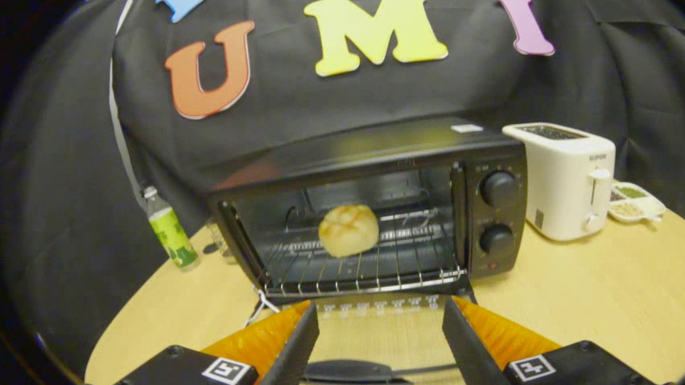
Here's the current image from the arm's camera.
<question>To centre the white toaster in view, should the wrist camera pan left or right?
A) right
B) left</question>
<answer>A)</answer>
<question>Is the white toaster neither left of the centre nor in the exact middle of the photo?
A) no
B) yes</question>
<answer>B)</answer>
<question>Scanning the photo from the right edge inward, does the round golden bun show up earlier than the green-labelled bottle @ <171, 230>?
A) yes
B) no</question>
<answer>A)</answer>
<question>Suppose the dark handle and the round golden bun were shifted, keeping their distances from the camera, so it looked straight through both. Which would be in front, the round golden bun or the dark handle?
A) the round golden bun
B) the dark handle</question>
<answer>B)</answer>
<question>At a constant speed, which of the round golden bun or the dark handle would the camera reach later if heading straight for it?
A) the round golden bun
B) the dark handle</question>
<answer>A)</answer>
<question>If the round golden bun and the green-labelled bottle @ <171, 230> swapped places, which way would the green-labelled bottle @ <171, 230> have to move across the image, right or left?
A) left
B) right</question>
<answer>B)</answer>
